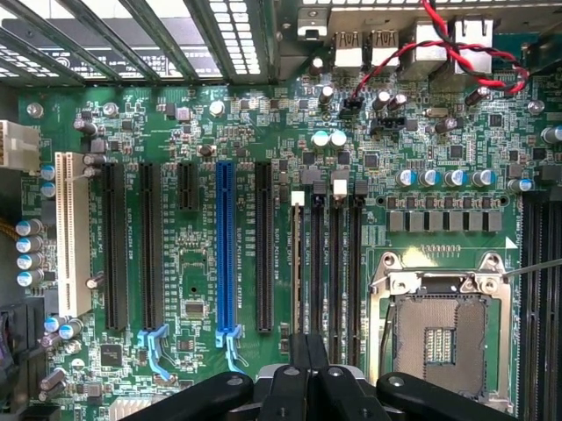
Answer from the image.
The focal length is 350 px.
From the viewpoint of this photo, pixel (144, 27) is 0.13 m away.
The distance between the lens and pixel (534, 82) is 0.18 m.
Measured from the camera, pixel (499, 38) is 0.17 m away.
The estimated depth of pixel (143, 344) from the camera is 0.18 m.
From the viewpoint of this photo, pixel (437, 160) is 0.19 m away.
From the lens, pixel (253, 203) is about 0.19 m away.
